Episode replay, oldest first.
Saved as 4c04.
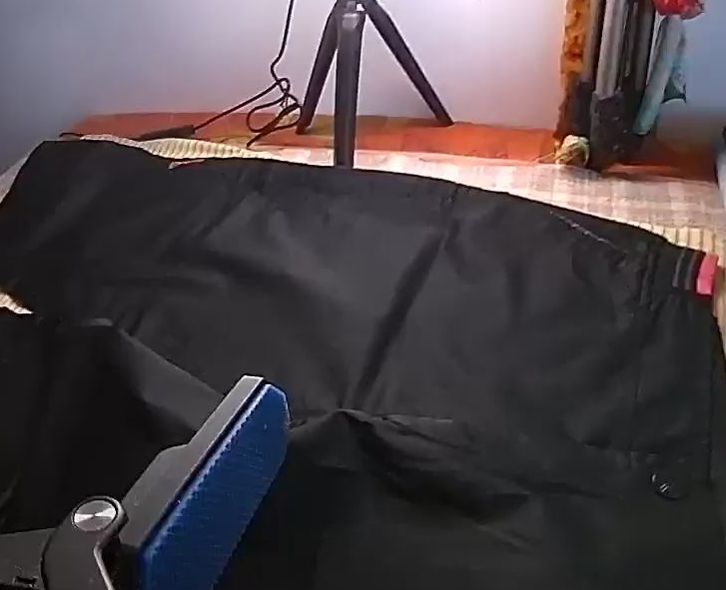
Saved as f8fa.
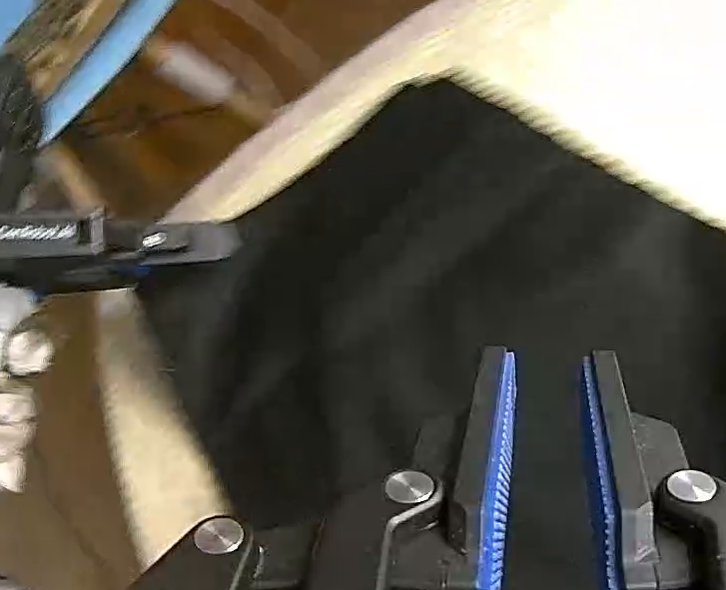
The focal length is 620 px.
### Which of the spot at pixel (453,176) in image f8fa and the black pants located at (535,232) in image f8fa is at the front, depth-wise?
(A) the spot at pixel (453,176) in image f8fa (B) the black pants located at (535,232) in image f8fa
(B)

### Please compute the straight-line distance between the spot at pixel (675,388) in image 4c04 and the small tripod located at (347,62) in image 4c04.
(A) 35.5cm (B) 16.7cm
(A)

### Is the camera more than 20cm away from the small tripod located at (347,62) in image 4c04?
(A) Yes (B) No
(A)

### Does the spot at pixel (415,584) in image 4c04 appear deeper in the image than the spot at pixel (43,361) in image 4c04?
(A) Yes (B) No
(B)

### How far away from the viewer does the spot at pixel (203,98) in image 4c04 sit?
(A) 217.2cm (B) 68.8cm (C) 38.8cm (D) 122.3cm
(B)

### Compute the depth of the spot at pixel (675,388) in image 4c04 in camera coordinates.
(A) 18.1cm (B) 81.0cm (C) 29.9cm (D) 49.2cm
(C)

